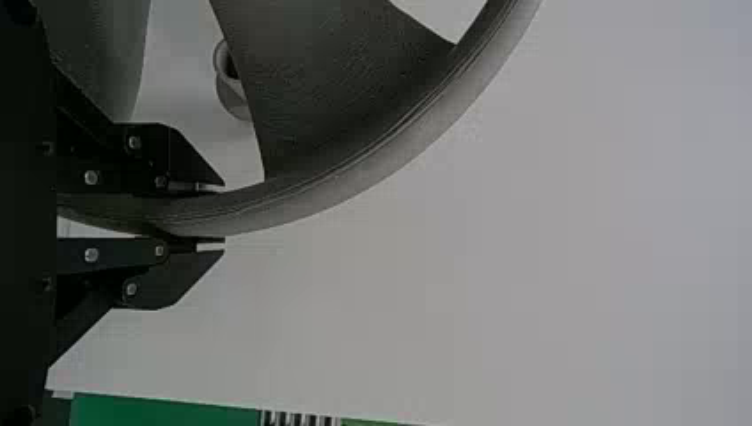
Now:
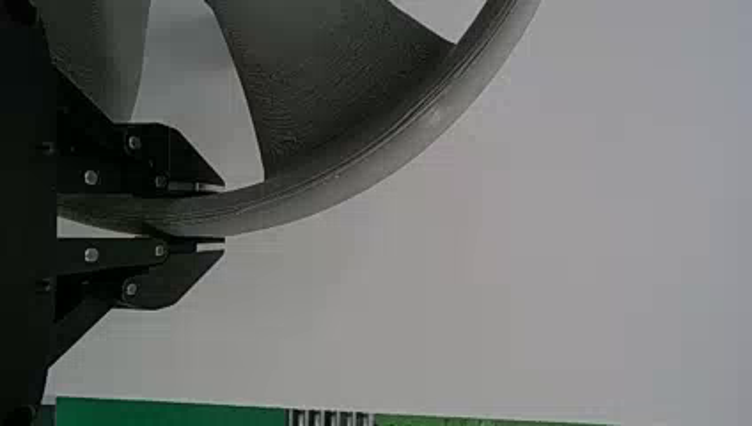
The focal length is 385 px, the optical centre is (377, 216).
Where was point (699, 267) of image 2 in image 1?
[582, 314]
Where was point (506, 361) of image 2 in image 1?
[435, 379]
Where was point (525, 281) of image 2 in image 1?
[453, 319]
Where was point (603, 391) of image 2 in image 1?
[508, 406]
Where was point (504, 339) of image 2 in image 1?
[434, 363]
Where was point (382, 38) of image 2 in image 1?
moved
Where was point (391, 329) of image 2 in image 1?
[348, 350]
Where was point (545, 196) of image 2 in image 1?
[470, 255]
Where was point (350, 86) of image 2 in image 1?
moved
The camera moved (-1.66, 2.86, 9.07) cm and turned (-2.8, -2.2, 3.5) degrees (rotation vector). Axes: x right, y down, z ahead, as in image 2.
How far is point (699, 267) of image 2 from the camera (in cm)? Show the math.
In image 1: (582, 314)
Lens distortion: small
With the camera's turn undone = (582, 314) rotated by (2.8, 2.2, -3.5) degrees = (604, 283)
Parallax in x = 604 - 699 = -95 px
Pixels from centre = 604 - 377 = 227 px
Depth = (focal length * move right - pixels from centre * move ahead) / parallax = (385 * (-1.66) - 227 * 9.07) / (-95) = (-639.1 - 2058.89) / (-95) = -2697.99 / (-95) = 28.4 cm
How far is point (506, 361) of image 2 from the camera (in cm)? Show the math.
In image 1: (435, 379)
Lens distortion: small
With the camera's turn undone = (435, 379) rotated by (2.8, 2.2, -3.5) degrees = (458, 354)
Parallax in x = 458 - 506 = -48 px
Pixels from centre = 458 - 377 = 81 px
Depth = (focal length * move right - pixels from centre * move ahead) / parallax = (385 * (-1.66) - 81 * 9.07) / (-48) = (-639.1 - 734.67) / (-48) = -1373.77 / (-48) = 28.6 cm
